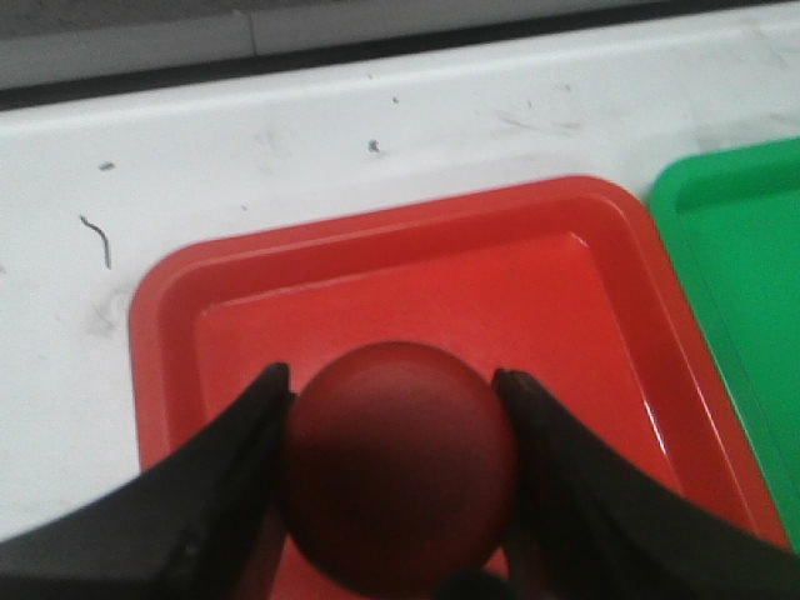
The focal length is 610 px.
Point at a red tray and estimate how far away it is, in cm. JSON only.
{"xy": [545, 280], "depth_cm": 33.3}
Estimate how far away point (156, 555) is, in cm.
6.2
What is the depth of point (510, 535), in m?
0.107
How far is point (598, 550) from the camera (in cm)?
7.4
